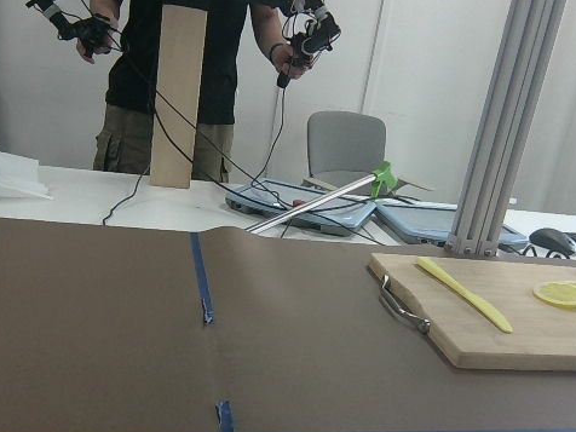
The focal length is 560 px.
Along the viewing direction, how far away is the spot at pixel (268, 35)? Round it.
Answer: 161 cm.
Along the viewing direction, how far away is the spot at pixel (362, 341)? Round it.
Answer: 51 cm.
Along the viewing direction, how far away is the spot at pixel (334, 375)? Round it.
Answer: 45 cm.
